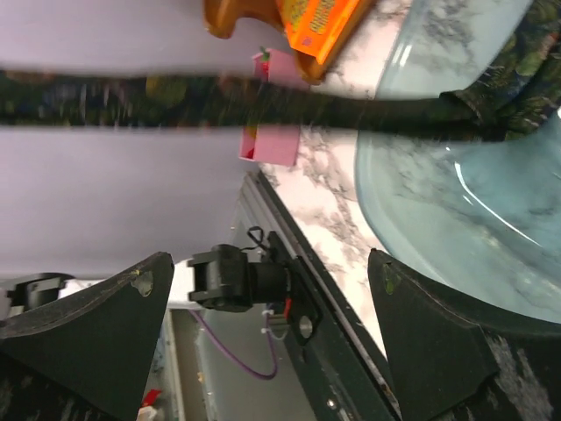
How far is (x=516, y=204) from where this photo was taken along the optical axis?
0.252m

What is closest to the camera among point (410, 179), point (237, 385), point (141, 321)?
point (141, 321)

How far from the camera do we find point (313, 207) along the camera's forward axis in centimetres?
50.5

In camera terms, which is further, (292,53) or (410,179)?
(292,53)

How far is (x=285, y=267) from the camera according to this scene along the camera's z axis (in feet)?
1.754

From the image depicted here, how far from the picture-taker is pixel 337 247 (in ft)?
1.459

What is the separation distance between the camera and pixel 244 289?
18.45 inches

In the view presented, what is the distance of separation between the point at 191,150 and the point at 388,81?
425mm

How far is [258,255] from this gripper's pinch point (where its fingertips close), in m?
0.512

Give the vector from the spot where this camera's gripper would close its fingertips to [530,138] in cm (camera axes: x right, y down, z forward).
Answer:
(18.6, -7.3, 9.8)

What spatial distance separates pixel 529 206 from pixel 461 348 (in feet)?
0.735

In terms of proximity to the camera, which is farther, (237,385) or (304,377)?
(237,385)

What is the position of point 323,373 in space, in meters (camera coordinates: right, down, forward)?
(0.053, 0.208, 0.443)

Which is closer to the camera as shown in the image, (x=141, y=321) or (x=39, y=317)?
(x=39, y=317)

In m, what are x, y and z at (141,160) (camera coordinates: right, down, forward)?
(-0.270, -0.100, 0.657)

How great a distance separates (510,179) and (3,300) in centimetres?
60.7

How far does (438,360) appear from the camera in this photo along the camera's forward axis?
3.26 inches

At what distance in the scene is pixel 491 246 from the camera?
26.7cm

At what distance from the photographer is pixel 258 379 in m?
0.618

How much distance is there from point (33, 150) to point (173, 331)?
6.486 ft

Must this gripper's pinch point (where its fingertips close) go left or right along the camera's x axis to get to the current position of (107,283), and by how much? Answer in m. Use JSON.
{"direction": "left", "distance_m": 0.047}

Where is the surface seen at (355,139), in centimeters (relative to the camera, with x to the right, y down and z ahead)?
(9.0, -9.1, 42.8)

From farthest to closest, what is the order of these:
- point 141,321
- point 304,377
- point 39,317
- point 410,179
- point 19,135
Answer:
point 19,135 → point 304,377 → point 410,179 → point 141,321 → point 39,317

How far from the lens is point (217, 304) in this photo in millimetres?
456

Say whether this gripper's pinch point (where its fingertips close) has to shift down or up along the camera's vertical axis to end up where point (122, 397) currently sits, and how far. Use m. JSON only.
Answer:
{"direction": "down", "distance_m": 0.035}

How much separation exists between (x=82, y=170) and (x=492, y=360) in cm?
70.0

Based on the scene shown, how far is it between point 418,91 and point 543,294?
213mm
